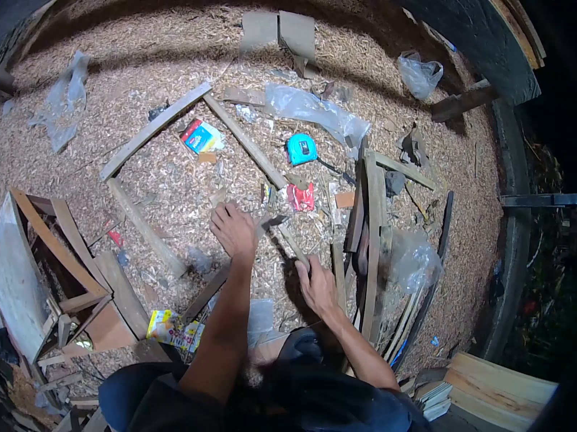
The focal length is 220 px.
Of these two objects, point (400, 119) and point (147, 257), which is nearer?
point (147, 257)

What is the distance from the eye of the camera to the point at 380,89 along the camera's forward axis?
0.628 meters

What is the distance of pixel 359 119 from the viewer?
24.36 inches

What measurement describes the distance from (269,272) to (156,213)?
1.040ft

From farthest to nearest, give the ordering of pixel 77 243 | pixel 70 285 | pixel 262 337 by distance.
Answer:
pixel 262 337 → pixel 77 243 → pixel 70 285

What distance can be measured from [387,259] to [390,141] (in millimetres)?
382

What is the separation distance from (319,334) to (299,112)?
2.012 ft

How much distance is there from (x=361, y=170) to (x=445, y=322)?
0.866 m

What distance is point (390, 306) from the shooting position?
643 mm

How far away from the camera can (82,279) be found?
307 millimetres

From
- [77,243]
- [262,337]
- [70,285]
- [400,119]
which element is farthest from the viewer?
[400,119]

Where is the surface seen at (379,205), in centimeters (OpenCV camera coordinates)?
(24.7, -2.8, 56.5)

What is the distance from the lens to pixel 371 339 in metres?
0.554

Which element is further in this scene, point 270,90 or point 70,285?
point 270,90

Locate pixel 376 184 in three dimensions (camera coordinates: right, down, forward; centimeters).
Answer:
(23.5, -8.2, 55.3)

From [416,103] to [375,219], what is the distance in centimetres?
51.7

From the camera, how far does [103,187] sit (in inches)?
15.64

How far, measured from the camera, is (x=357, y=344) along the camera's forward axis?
0.366m

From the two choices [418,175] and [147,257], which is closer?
[147,257]

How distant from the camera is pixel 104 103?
387 millimetres

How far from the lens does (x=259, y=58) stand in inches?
19.74

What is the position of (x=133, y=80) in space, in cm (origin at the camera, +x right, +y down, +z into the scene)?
(-42.1, -38.9, 42.2)

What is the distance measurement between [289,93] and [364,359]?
664mm
